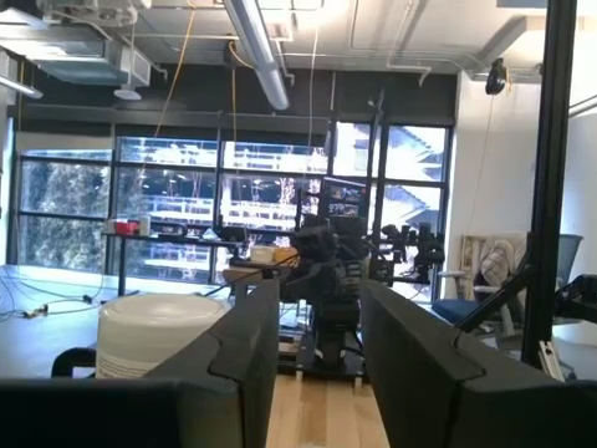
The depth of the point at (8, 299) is 401.4 cm.
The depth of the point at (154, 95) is 491.4 cm.
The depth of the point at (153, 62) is 489.5 cm.
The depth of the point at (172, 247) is 469.1 cm.
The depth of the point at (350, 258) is 66.7 cm.
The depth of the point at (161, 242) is 460.5 cm.
